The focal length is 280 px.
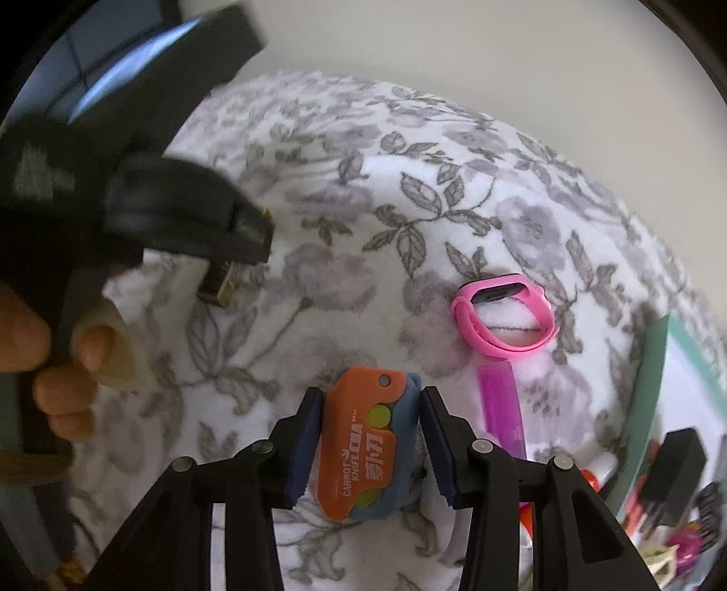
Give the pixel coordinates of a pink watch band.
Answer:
[505, 318]

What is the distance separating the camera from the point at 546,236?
180 mm

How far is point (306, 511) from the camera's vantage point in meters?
0.114

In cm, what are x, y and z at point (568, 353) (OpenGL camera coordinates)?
(12.5, -2.1, -14.2)

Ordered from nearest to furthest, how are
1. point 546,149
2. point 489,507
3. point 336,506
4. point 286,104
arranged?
point 489,507
point 336,506
point 546,149
point 286,104

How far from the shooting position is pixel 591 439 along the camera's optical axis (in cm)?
11.8

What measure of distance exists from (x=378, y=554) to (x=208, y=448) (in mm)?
108

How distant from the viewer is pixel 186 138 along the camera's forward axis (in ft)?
1.003

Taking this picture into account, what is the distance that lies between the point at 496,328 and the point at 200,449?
0.613 feet

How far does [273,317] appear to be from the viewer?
161 mm

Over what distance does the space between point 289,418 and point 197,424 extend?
0.281ft

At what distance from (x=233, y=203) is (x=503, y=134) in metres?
0.332

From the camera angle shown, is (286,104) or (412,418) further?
(286,104)

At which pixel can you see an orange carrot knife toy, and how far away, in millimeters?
(363, 446), 101 millimeters

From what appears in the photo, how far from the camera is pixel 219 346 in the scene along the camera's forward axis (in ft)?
0.506

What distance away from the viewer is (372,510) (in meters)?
0.095

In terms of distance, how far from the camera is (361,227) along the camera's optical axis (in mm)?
188

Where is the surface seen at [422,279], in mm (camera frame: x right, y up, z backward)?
(33, 25, -168)

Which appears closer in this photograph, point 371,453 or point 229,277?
point 371,453
